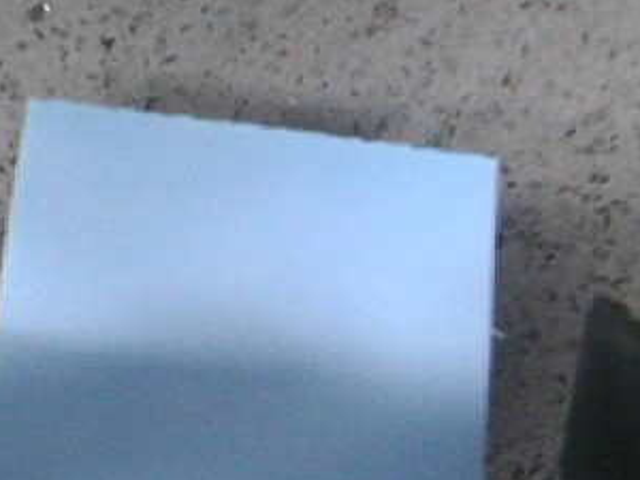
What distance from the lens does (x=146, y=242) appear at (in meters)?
0.126

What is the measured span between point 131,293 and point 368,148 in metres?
0.035

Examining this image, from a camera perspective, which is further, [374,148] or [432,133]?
[432,133]

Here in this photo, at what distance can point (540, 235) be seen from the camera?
0.196 m

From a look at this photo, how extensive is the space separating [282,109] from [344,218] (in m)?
0.066

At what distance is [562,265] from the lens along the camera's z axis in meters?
0.195

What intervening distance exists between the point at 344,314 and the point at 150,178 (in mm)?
29

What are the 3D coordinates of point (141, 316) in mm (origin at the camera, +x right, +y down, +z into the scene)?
(-21, 9, 125)

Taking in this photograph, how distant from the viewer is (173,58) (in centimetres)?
19.0

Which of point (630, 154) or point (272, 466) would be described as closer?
point (272, 466)

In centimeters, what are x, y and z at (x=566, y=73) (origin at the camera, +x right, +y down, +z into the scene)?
(4.6, -3.1, 20.0)

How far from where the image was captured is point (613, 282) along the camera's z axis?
0.196 metres

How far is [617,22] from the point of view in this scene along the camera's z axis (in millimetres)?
203

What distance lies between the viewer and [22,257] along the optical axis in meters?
0.124

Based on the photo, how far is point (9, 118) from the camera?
0.185 metres

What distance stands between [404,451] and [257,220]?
0.105 ft

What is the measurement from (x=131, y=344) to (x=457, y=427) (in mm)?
40

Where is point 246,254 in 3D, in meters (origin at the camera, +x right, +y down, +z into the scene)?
(-0.009, 0.002, 0.128)

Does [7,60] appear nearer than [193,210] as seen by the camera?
No

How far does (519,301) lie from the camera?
19.4cm
